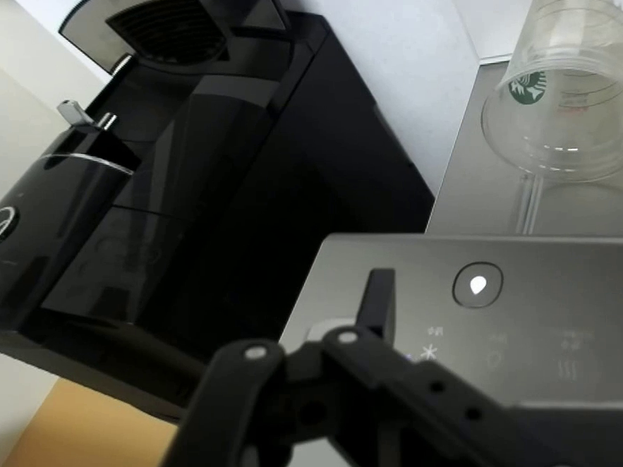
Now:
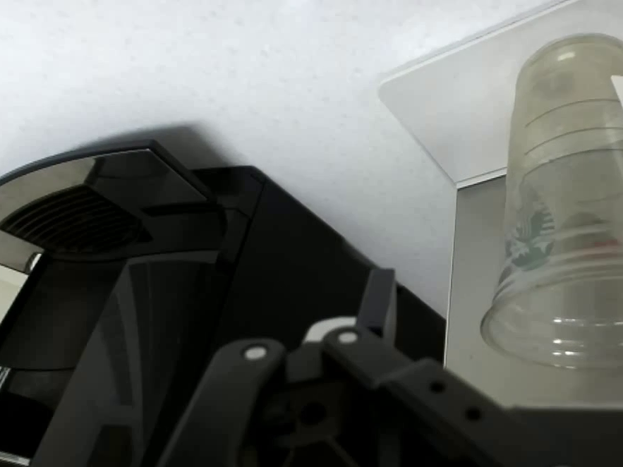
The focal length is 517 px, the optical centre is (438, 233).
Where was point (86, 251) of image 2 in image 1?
[170, 60]
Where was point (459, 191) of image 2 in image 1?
[481, 67]
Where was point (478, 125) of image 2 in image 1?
[509, 7]
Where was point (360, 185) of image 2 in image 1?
[402, 52]
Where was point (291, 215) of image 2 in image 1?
[342, 65]
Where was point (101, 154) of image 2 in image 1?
out of view
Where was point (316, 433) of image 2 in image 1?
on the gripper
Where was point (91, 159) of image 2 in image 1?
out of view
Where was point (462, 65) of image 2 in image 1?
out of view
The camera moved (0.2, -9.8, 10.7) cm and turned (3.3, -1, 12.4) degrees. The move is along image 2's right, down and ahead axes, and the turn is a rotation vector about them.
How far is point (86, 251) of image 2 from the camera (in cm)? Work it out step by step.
Match in image 1: (170, 60)
Lens distortion: small
Corrected for the turn = (170, 60) rotated by (-3.3, 1, -12.4) degrees = (158, 152)
Shift in y = 152 − 251 = -99 px
Pixels from centre = 152 − 233 = -81 px
Depth = (focal length × move down − pixels from centre × move ahead) / shift = (517 × (-9.8) − (-81) × 10.7) / (-99) = (-5066.6 − (-866.7)) / (-99) = -4199.9 / (-99) = 42.4 cm
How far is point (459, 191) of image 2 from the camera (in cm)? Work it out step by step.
Match in image 1: (481, 67)
Lens distortion: small
Corrected for the turn = (481, 67) rotated by (-3.3, 1, -12.4) degrees = (456, 93)
Shift in y = 93 − 191 = -98 px
Pixels from centre = 93 − 233 = -140 px
Depth = (focal length × move down − pixels from centre × move ahead) / shift = (517 × (-9.8) − (-140) × 10.7) / (-98) = (-5066.6 − (-1498)) / (-98) = -3568.6 / (-98) = 36.4 cm
